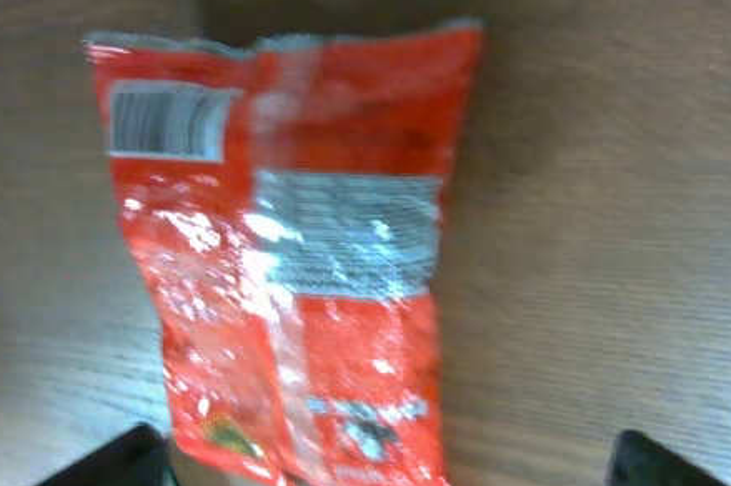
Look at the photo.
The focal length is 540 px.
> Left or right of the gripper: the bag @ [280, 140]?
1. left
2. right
1
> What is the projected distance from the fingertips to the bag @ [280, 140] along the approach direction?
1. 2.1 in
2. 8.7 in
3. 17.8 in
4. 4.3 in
1
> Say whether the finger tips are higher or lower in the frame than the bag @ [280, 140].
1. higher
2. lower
2
